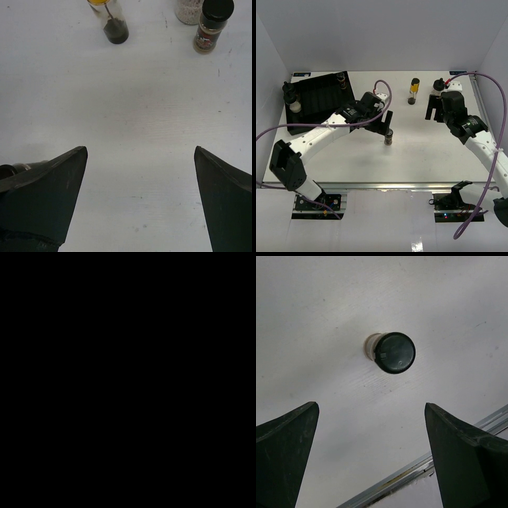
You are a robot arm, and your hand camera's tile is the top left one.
(1) Could you estimate how far the pale jar @ column 188, row 10 is from the camera? I need it in cm. Round it.
Solution: 34 centimetres
(2) does the gripper need to shift right to line up with the pale jar @ column 188, row 10
Solution: yes
(3) lateral delta fingertips to the brown jar @ column 211, row 24
I need it in cm. Round it.
Solution: 9 centimetres right
(4) fingertips to the brown jar @ column 211, row 24, forward component along the gripper's axis only? I need it in cm. Round it.
Solution: 21 centimetres
